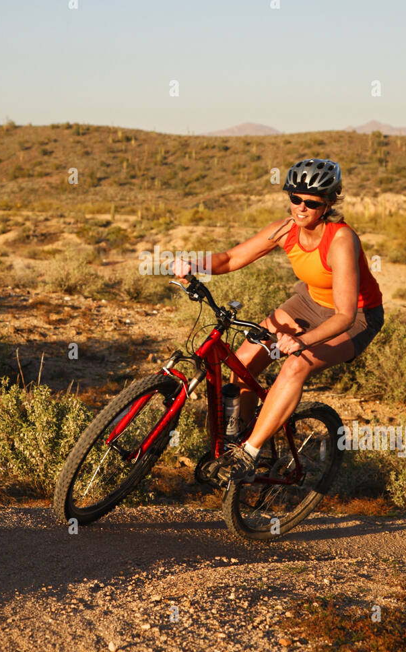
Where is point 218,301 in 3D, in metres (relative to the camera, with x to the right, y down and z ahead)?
(0.25, -0.40, 11.32)

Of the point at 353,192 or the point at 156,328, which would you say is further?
the point at 353,192

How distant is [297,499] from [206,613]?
276 cm

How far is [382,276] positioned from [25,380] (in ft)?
37.2

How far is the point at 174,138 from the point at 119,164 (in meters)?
9.87

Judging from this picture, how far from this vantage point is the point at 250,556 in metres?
4.40

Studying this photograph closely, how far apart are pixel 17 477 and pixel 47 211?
25.0 metres

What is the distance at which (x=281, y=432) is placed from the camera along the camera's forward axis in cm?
521

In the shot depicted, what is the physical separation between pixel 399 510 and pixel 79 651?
374 cm

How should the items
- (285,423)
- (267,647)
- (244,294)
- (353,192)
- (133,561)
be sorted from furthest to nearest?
1. (353,192)
2. (244,294)
3. (285,423)
4. (133,561)
5. (267,647)

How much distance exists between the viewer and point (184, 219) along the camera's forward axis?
26.6 m

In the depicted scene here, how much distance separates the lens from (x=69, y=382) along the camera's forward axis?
8.62 meters

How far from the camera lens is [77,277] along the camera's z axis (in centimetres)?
1340

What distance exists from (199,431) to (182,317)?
472 centimetres

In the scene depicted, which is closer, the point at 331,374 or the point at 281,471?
the point at 281,471

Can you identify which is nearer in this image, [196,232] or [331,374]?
[331,374]

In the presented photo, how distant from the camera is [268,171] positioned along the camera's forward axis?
48.1m

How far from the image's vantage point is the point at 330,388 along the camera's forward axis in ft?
30.0

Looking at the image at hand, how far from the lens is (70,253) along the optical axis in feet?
47.7

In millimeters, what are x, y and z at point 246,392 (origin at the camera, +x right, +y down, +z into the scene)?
(274, 422, 4549)

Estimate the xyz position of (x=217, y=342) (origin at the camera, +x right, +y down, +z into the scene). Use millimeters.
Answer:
(88, 98, 4273)

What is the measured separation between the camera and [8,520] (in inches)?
172

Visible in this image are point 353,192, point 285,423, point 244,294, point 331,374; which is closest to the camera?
point 285,423
